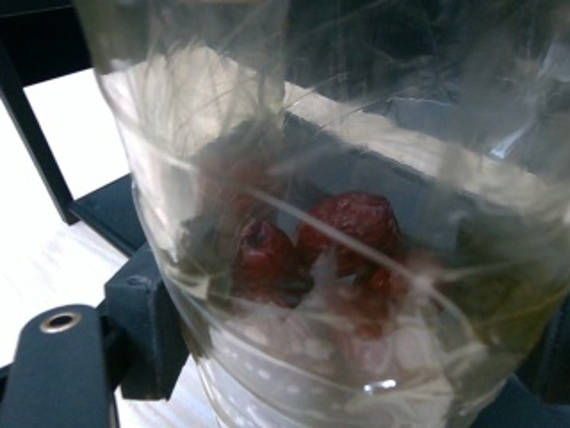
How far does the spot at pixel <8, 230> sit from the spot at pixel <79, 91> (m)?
Just about 0.221 m.

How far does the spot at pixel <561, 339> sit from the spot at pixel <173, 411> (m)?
Just about 0.163 m.

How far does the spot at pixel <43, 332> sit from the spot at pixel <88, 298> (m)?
Just about 0.178 m.

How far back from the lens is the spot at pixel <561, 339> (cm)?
Roughly 6.8 cm.

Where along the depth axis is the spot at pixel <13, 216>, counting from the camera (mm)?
Around 273 mm.

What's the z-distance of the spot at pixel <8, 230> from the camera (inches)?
The depth is 10.3 in.

